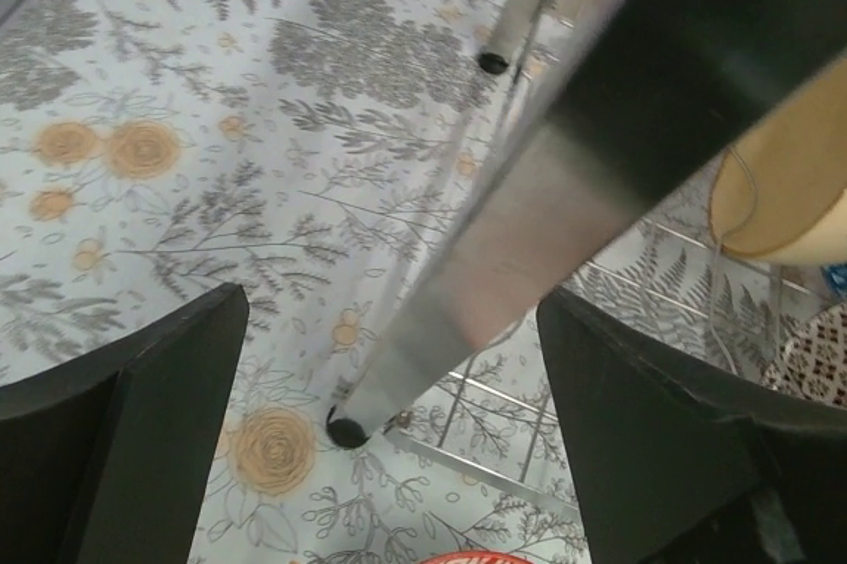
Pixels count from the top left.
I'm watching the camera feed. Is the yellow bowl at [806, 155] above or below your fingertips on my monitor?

above

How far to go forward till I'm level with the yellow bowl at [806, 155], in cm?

12.3

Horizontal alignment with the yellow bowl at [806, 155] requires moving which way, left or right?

right

